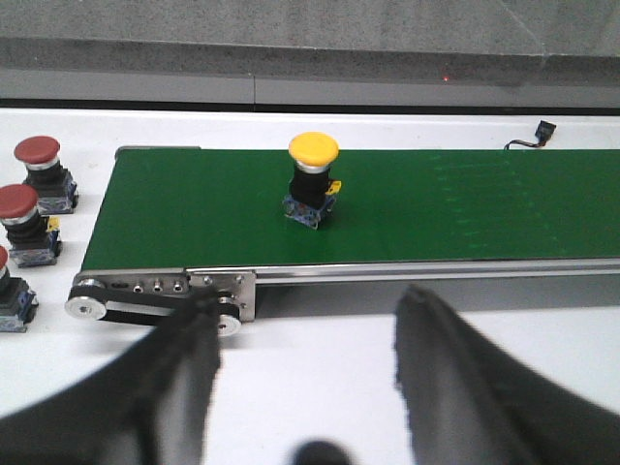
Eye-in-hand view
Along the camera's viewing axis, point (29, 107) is 610 mm out.
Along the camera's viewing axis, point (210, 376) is 105 mm out.
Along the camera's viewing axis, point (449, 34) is 633 mm out.
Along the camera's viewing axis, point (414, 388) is 103 mm out.
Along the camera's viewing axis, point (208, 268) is 359 mm out.
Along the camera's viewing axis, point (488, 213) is 424 mm out.
